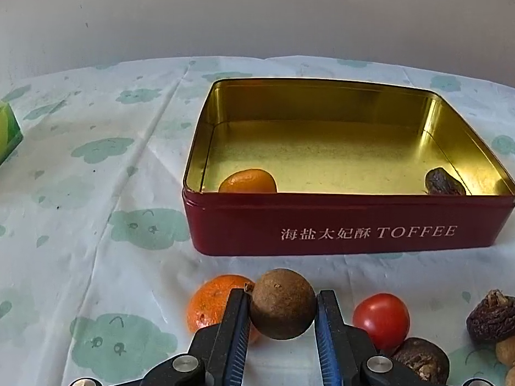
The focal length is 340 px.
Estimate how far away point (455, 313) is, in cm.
18.9
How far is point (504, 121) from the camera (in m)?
0.406
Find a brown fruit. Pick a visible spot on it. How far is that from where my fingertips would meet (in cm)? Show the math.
Where the fingertips would meet: at (280, 299), depth: about 13.1 cm
Brown fruit: at (283, 296), depth: about 10.9 cm
Forward = object depth - fingertip depth = 10.9 - 13.1 = -2.2 cm
Right of the fingertips: about 0.1 cm
Down from the fingertips: about -0.7 cm
Total distance = sqrt(forward^2 + right^2 + down^2) = sqrt((-2.2)^2 + 0.1^2 + (-0.7)^2) = 2.3 cm
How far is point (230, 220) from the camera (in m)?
0.196
